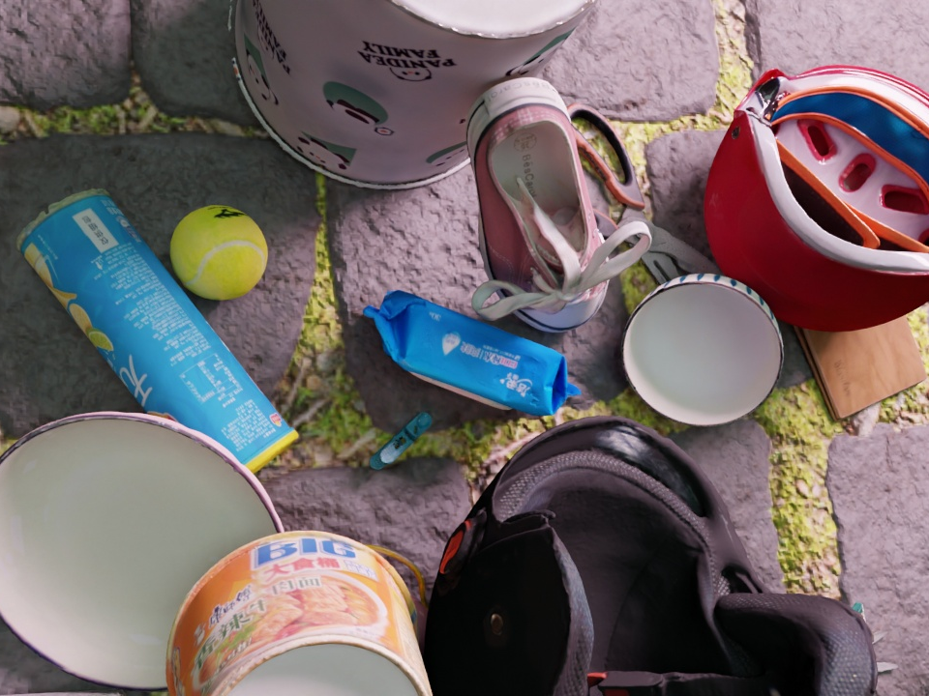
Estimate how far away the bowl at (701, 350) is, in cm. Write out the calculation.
Endpoints: (621, 350), (783, 350)
Physical size ≈ 12.5 cm
Size in the image = 783 - 621 = 162 px
Focal length ≈ 890 px
Distance = focal length × physical size / size in the image = 890 × 12.5 / 162 = 68.7 cm
